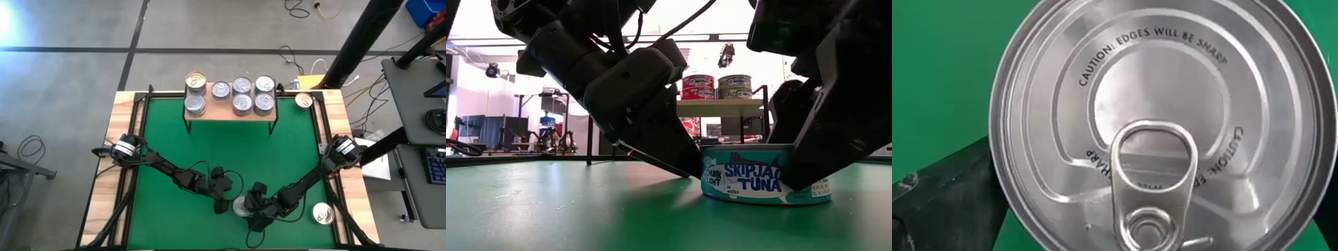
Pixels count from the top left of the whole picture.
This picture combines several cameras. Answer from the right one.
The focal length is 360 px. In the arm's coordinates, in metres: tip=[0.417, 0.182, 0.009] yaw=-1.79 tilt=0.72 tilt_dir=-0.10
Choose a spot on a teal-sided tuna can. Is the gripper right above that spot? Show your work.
Teal-sided tuna can: pixel (1164, 98)
Spot straight below the gripper: (1165, 148)
Offset right in the image ~ 0.000 m
Offset up in the image ~ 0.009 m
Image right, in the arm's axes = (cos(yaw), sin(yaw)) = (cos(-1.79), sin(-1.79)) = (-0.217, -0.976)
Image up, in the arm's axes = (-sin(yaw), cos(yaw)) = (0.976, -0.217)
Move = offset right * image right + offset up * image up = 0.000 * (-0.217, -0.976) + 0.009 * (0.976, -0.217) = (0.009, -0.002) m
Target = tip + move = (0.417, 0.182) + (0.009, -0.002) = (0.426, 0.180) m
Distance to move = sqrt(0.009**2 + (-0.002)**2) = 0.009 m
Lined up (within 0.02 m)? 0.009 < 0.02, so yes
